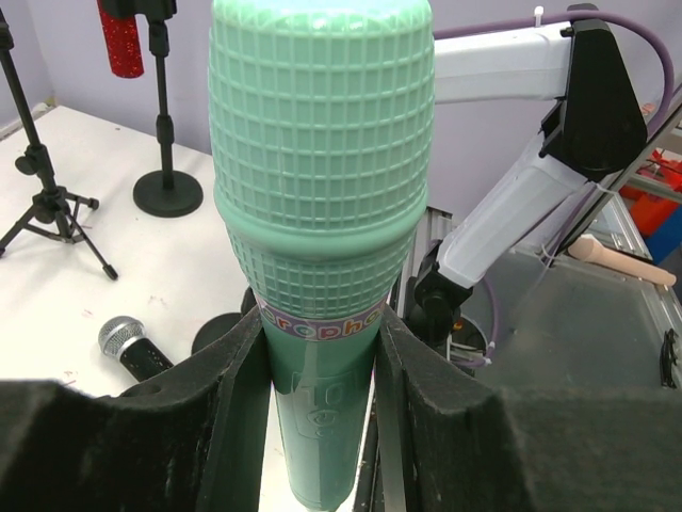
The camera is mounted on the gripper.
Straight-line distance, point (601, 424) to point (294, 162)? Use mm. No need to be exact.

53

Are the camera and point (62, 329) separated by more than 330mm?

yes

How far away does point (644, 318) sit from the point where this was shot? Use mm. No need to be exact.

793

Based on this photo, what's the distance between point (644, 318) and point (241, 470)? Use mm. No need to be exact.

924

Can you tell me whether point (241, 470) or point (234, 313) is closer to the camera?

point (241, 470)

